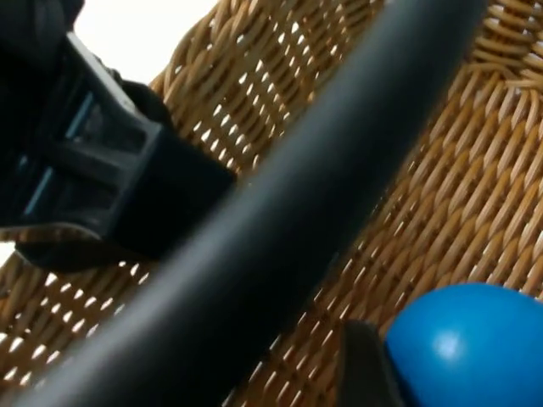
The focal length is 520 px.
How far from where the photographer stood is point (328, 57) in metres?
0.207

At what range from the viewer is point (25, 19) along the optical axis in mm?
106

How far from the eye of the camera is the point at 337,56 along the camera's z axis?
20.8cm

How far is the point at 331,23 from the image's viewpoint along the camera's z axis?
0.205 metres

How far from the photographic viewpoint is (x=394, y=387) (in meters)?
0.087

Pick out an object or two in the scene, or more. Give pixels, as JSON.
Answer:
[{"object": "black bar", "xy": [280, 228]}, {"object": "basket", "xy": [441, 212]}]

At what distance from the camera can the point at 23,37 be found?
0.351 feet
